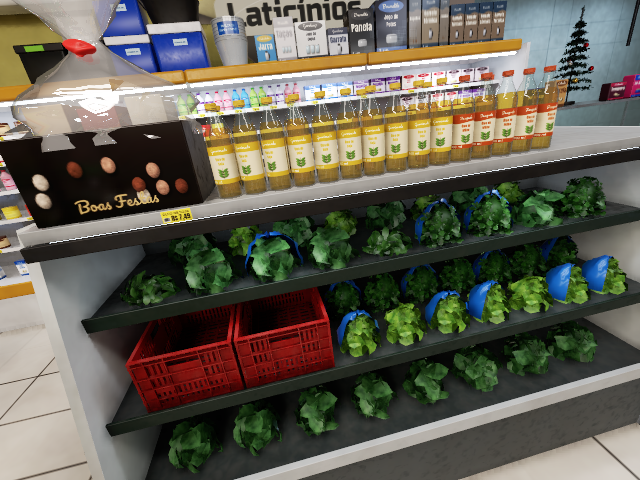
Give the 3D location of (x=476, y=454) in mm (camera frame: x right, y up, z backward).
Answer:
(735, -1007, -1372)

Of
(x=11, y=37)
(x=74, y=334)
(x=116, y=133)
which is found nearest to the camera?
(x=116, y=133)

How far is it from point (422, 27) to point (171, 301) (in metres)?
3.521

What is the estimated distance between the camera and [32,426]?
6.499 feet

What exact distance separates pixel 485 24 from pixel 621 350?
3.337 metres

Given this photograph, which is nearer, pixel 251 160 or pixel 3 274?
pixel 251 160

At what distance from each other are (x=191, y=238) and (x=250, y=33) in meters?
3.180

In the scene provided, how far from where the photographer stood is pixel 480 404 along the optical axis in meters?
1.321

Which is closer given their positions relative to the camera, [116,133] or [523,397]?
[116,133]

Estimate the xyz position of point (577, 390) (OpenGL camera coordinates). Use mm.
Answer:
(1150, -672, -1305)

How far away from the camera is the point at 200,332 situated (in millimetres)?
1465

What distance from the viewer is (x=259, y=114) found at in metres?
3.651

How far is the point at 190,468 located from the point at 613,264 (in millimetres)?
2094

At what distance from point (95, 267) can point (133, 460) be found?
0.768 metres

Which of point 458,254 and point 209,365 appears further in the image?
point 458,254

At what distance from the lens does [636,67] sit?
676.0 cm

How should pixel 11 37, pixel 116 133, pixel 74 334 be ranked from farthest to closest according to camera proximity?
pixel 11 37, pixel 74 334, pixel 116 133

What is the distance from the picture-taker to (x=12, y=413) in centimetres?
210.1

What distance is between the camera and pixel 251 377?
1.106 metres

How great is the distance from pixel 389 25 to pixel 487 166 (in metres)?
2.747

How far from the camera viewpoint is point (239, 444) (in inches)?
48.82

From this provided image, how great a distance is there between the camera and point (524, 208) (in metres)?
1.337

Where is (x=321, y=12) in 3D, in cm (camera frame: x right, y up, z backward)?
(1.8, 270.8, -347.9)
